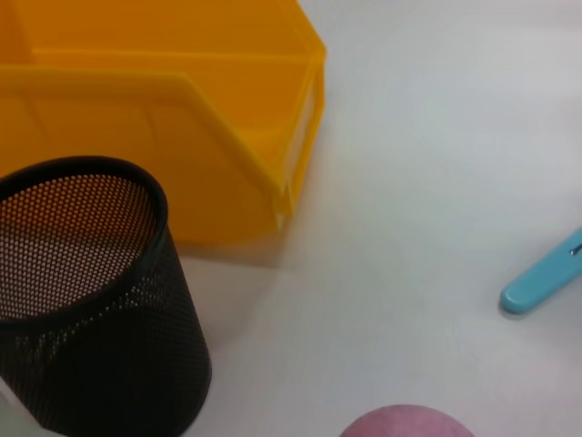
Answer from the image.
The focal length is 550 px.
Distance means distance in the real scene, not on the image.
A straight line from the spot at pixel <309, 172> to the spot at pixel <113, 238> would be 15.8 centimetres long.
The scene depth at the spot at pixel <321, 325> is 28.1 centimetres.
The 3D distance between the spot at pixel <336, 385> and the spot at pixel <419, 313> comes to 5.9 centimetres.
